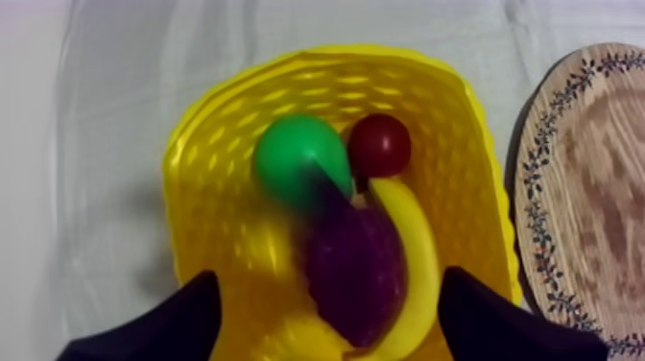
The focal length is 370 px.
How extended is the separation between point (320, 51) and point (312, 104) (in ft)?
0.165

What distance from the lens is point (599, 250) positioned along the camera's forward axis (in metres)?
0.253

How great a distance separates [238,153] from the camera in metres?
0.251

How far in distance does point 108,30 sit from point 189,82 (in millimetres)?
141

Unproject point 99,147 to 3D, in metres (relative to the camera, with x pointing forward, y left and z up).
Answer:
(0.327, 0.226, 0.037)

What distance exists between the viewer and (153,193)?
0.316 meters

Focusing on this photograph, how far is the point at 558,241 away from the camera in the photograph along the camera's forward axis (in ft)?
0.848

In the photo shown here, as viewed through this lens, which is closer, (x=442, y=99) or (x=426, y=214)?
(x=442, y=99)

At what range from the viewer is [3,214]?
0.857 feet

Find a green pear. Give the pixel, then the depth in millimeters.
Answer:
(292, 163), 241 millimeters

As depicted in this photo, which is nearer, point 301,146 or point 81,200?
point 301,146

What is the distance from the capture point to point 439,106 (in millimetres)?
216

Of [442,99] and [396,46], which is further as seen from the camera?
[396,46]

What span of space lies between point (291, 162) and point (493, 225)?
0.431 ft

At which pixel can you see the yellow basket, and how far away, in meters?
(241,91), 0.215 meters

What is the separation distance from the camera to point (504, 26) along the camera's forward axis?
28.5 centimetres

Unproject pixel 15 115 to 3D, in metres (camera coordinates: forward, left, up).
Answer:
(0.292, 0.328, 0.073)

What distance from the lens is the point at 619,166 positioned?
0.837 feet

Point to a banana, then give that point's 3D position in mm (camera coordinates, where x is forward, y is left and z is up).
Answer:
[415,240], at (258, -66, -40)

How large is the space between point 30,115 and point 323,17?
33.5 centimetres

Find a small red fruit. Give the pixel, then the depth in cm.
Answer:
(379, 144), 25.7 cm
